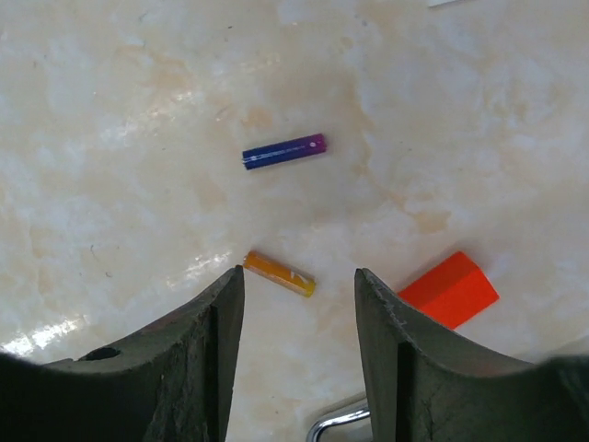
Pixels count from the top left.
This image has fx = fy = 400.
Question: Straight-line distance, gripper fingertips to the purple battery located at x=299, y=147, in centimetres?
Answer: Approximately 8.2 centimeters

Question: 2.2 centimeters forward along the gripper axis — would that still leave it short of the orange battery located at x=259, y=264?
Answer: Yep

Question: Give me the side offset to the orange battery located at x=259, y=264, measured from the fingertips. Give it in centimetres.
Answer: 2.4 centimeters left

